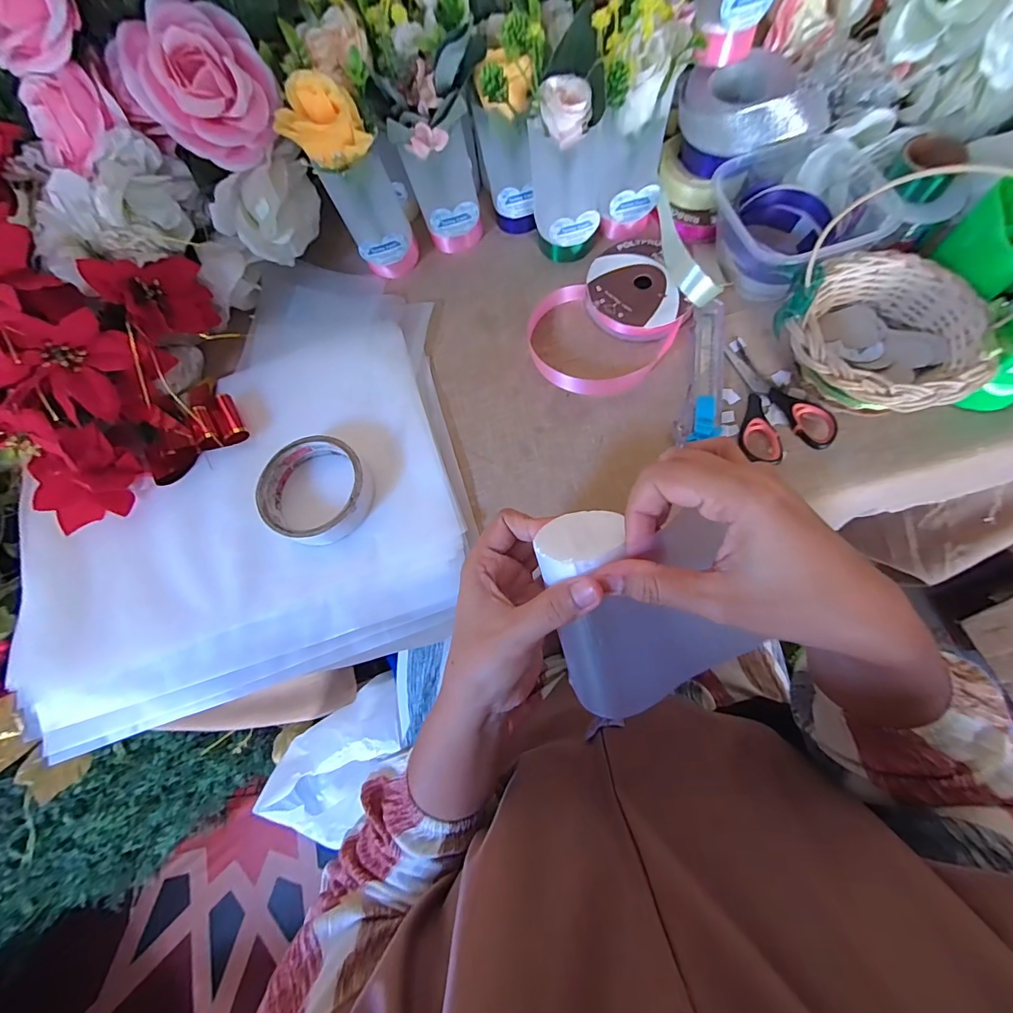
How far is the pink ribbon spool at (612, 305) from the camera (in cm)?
39.9
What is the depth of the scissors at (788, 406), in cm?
36.6
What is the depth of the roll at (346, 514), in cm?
36.8
